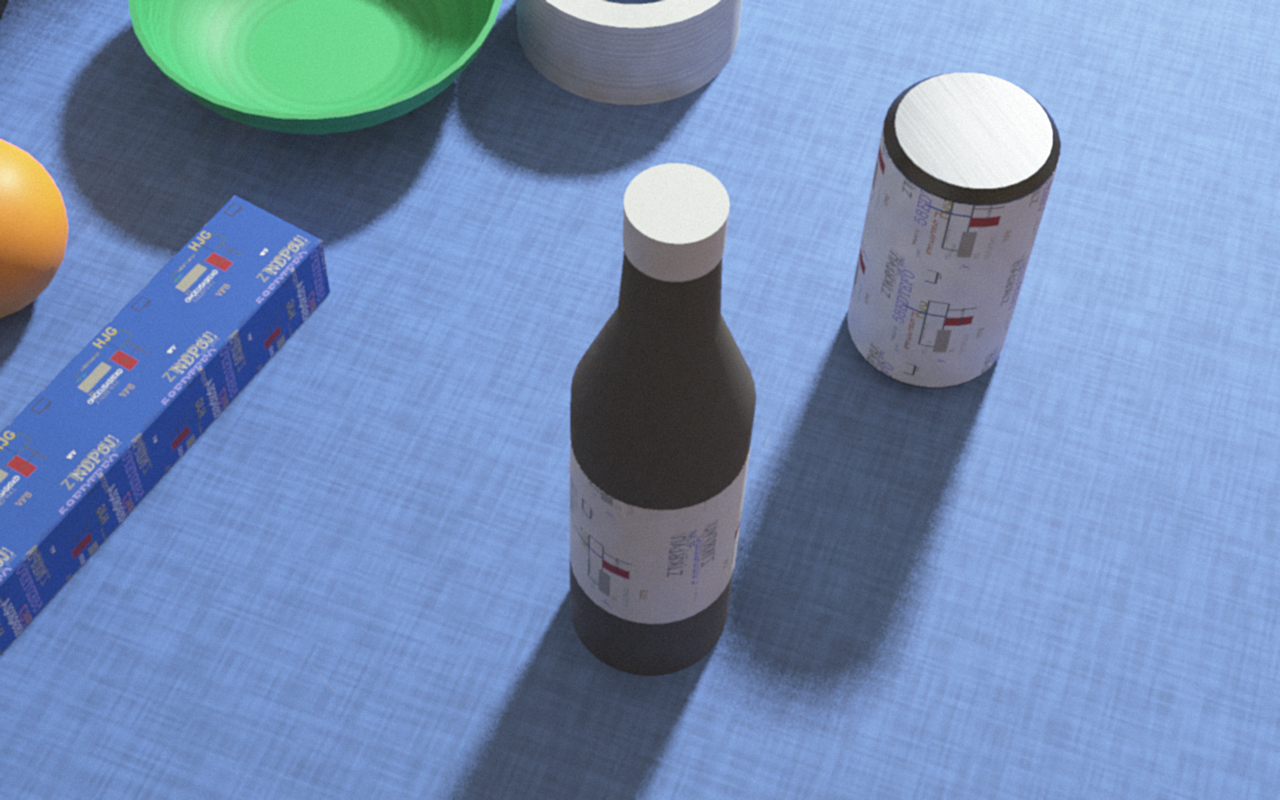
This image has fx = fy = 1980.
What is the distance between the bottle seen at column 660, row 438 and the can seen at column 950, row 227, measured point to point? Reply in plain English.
roughly 6.9 inches
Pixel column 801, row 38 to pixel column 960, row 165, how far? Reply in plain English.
Best guess: 9.0 inches.
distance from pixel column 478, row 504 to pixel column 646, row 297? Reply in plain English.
Roughly 8.6 inches in a straight line.
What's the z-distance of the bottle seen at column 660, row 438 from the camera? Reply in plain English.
Roughly 24.2 inches.
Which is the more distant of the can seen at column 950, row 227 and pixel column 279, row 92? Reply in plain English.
Pixel column 279, row 92 is further away.
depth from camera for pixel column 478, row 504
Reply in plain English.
The camera is 30.5 inches from pixel column 478, row 504.
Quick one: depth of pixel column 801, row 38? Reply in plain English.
Pixel column 801, row 38 sits about 36.6 inches away.
